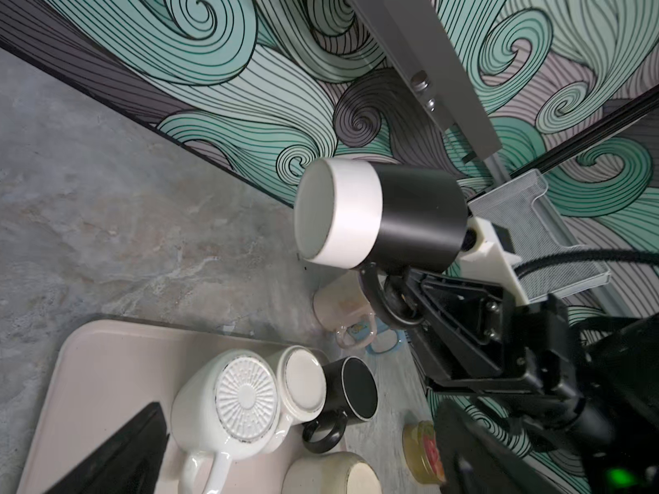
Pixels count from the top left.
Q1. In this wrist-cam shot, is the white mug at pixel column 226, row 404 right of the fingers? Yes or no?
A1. no

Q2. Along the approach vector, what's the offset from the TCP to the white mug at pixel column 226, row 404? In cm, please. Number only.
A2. 11.0

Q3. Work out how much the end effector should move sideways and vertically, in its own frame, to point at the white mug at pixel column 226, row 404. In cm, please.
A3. left 6.4, down 14.1

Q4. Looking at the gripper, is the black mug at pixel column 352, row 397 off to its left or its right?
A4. right

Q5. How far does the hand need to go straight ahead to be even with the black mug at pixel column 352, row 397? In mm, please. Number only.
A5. 184

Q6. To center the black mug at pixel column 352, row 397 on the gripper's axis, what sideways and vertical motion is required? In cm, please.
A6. right 7.3, down 23.0

